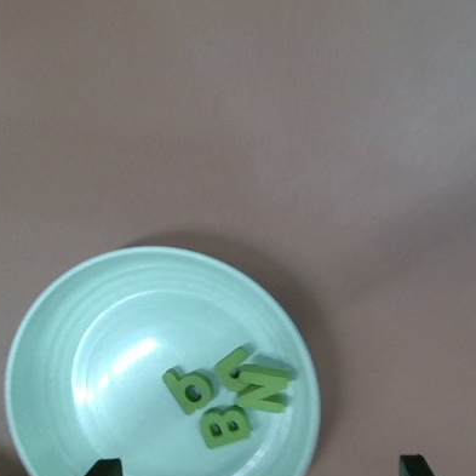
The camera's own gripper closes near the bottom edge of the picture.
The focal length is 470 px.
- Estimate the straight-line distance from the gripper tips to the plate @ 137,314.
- 17cm
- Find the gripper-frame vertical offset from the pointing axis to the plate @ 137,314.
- up by 3cm
